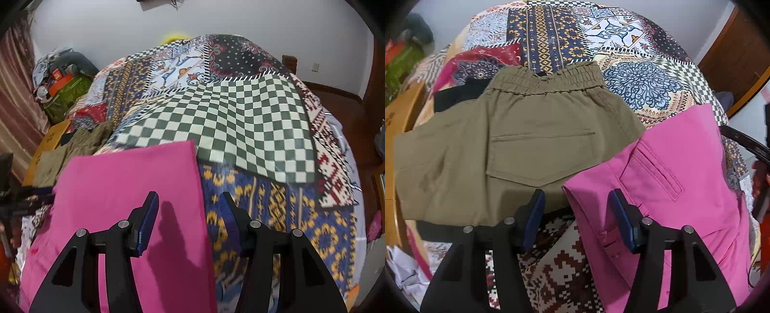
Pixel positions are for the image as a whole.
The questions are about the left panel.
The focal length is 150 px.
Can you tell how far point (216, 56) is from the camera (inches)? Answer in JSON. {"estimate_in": 11.4}
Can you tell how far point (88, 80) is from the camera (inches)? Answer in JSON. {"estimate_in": 45.3}
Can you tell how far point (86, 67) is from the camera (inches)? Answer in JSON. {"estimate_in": 39.0}
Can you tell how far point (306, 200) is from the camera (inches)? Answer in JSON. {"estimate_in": 5.2}
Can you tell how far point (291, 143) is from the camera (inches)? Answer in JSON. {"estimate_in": 6.4}
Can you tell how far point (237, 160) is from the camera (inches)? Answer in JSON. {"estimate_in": 6.3}
